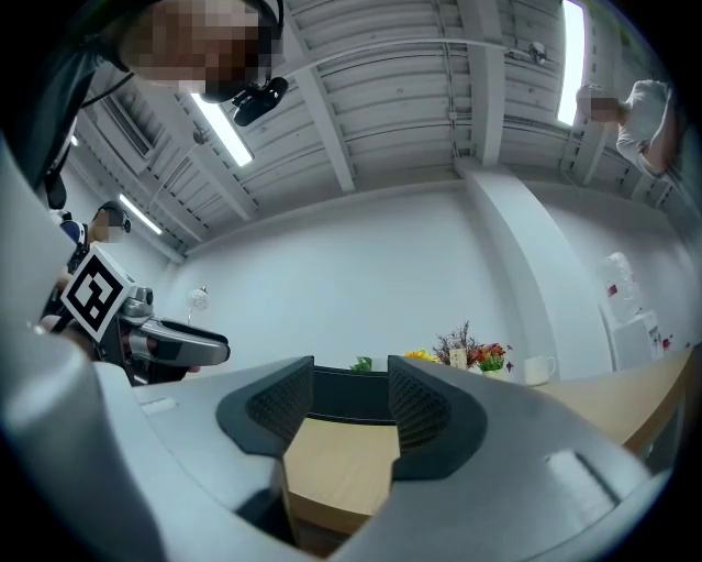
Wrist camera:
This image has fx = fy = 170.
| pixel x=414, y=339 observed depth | 1.02 m |
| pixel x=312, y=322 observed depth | 1.32 m |
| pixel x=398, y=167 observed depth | 1.80 m |
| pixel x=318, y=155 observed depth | 1.76 m |
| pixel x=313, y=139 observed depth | 1.57 m |
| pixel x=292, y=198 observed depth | 2.26 m |
